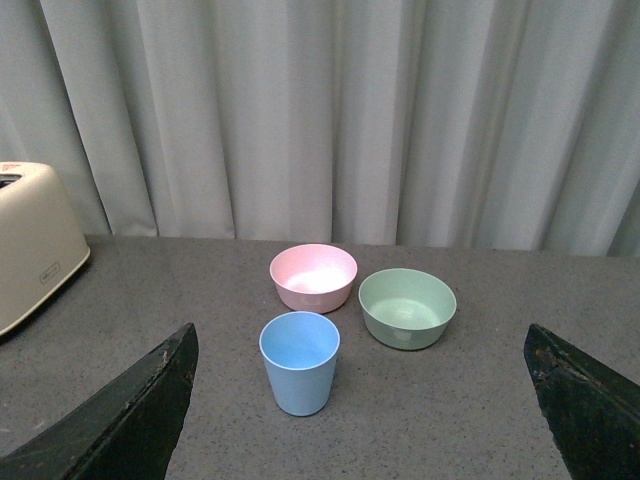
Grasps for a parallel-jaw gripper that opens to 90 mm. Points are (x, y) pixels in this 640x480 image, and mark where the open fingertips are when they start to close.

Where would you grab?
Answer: [[255, 361], [345, 356]]

